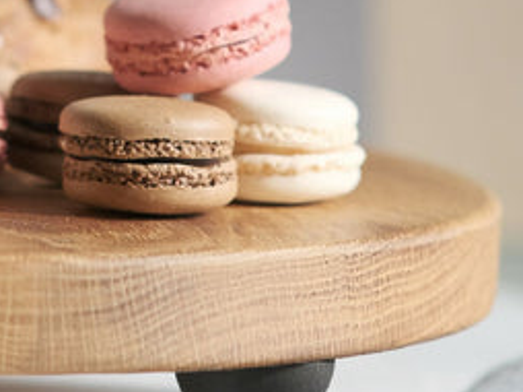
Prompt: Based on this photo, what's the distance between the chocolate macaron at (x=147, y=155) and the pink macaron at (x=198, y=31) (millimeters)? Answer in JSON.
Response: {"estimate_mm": 45}

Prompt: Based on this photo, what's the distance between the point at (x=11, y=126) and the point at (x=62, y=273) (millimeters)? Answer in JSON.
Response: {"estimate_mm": 129}

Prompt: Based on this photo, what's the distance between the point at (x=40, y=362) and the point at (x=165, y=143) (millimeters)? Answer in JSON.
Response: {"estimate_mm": 73}

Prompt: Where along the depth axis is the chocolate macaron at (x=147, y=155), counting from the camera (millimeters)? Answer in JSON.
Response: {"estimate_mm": 588}

